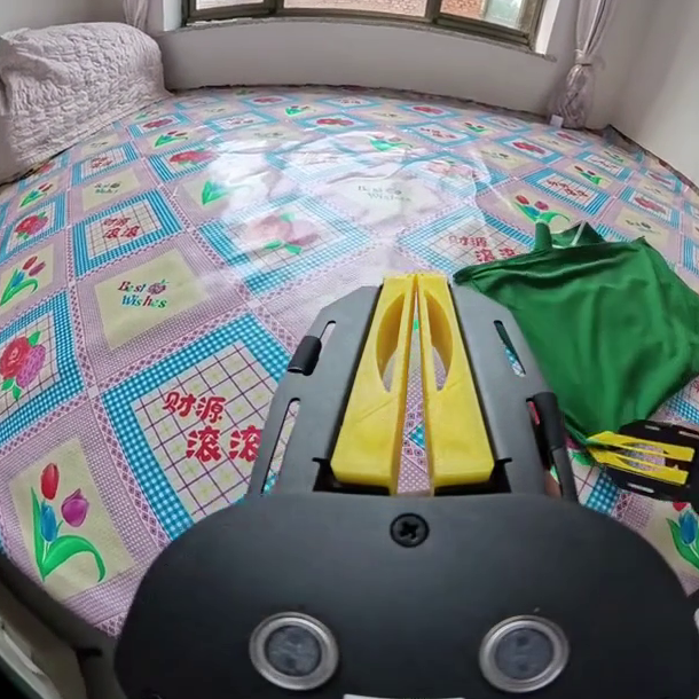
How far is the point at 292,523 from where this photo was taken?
5.7cm

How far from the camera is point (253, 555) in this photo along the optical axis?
5.3cm

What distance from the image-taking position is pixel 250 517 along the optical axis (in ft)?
0.193

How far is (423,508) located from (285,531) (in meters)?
0.025

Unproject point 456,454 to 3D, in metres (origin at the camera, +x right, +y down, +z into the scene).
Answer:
(0.023, 0.024, 0.069)

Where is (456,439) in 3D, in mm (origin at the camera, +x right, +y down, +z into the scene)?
(24, 22, 72)

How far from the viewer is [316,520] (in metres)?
0.057

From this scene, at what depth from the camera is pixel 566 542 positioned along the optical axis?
0.044 meters

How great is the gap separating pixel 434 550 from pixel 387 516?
0.41 inches

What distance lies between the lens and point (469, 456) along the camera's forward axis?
0.068 m

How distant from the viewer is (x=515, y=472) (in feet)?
0.205

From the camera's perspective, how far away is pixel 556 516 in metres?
0.048

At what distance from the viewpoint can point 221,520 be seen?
0.192 feet

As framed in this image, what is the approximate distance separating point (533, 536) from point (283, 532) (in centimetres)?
4.4

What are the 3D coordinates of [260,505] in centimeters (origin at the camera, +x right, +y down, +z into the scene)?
(-1.8, 3.1, 6.0)
